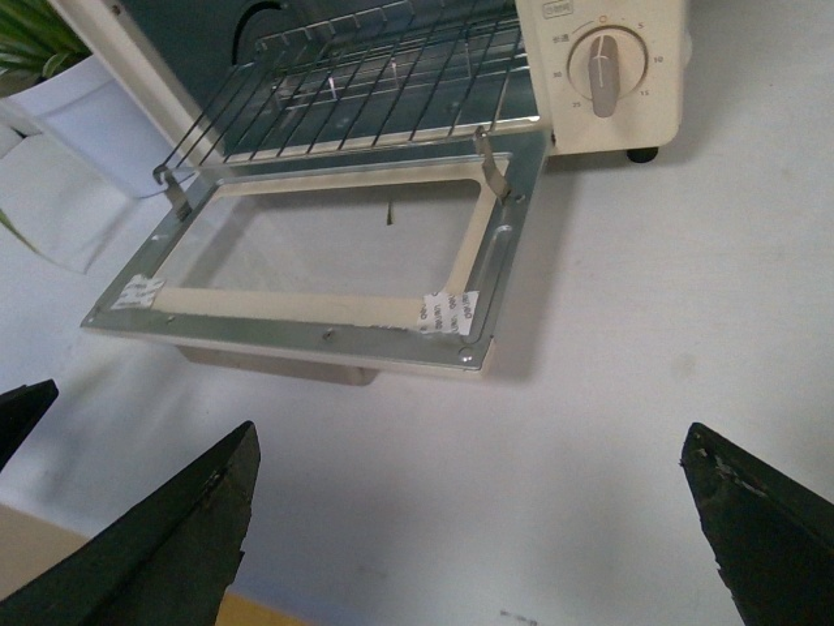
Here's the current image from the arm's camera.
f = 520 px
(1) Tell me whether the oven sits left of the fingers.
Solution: Yes.
